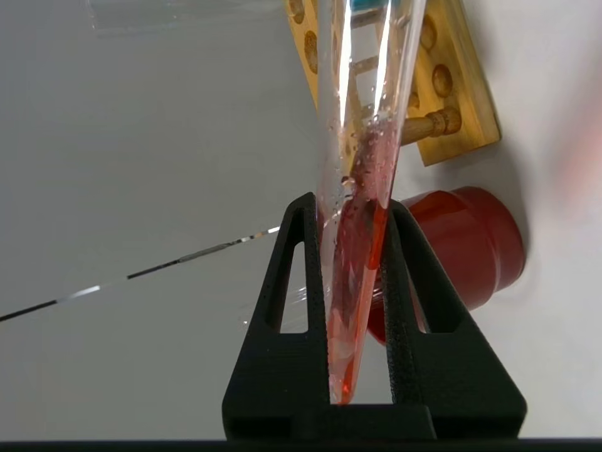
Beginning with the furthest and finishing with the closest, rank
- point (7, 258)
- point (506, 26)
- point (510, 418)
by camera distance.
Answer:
point (7, 258)
point (506, 26)
point (510, 418)

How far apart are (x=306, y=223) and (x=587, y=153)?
0.146 meters

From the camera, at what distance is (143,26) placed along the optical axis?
1.295 feet

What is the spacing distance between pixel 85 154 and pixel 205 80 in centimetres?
13.5

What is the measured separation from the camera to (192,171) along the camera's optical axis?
1.326 feet

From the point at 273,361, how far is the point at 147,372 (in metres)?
0.363

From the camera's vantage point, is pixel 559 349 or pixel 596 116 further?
pixel 559 349

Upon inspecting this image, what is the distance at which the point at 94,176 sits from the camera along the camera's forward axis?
383 millimetres

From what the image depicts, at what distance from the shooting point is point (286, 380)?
7.3 centimetres

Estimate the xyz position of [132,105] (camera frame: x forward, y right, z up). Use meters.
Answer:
(0.392, -0.162, 0.116)

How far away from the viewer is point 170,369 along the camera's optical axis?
0.395 metres

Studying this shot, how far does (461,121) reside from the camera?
229mm

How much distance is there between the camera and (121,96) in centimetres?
38.9

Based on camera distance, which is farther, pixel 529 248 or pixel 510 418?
pixel 529 248

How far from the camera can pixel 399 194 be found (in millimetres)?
356

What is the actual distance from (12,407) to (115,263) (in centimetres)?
15.0

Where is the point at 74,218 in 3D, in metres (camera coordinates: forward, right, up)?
(0.379, -0.210, 0.007)

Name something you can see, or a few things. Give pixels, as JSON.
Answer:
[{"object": "tube", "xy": [355, 251]}]
